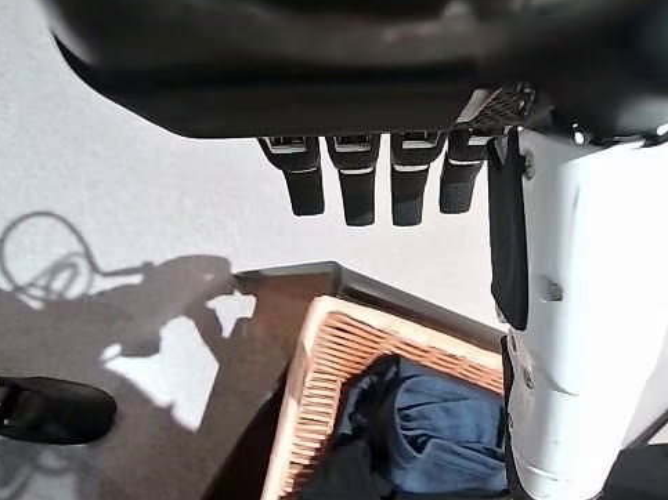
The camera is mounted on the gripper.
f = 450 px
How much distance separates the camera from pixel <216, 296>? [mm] 583
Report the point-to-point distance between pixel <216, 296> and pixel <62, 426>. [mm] 201
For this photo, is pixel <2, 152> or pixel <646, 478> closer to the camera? pixel <646, 478>
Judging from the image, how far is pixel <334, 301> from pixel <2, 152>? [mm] 446
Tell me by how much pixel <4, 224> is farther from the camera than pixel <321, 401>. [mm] 196
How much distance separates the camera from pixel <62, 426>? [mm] 458
